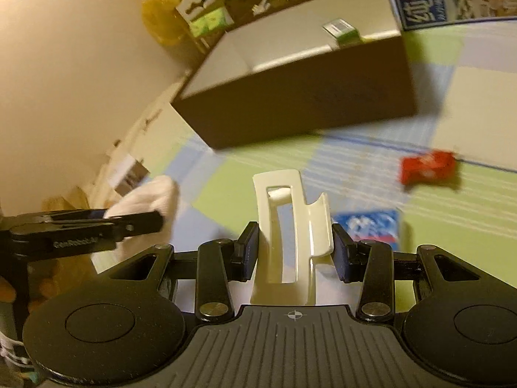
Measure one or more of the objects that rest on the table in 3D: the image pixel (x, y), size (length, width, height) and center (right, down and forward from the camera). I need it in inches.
1. red candy wrapper: [435, 165]; [2.4, 1.4, 1.0]; [6.7, -0.9, 9.5] in

